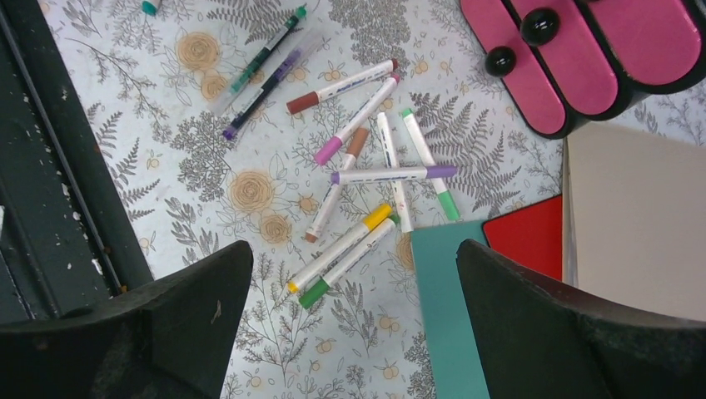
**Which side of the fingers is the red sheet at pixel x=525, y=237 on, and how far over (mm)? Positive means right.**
+176

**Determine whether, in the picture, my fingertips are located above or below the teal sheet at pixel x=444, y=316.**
Above

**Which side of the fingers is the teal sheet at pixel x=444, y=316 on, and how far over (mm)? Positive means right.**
+88

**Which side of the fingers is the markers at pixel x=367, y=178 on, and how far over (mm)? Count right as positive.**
+11

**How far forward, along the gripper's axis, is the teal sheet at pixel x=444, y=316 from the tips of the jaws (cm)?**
6

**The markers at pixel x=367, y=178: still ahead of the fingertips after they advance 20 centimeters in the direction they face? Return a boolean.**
False

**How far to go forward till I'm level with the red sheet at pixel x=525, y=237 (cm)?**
13

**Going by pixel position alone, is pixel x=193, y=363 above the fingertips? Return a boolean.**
False

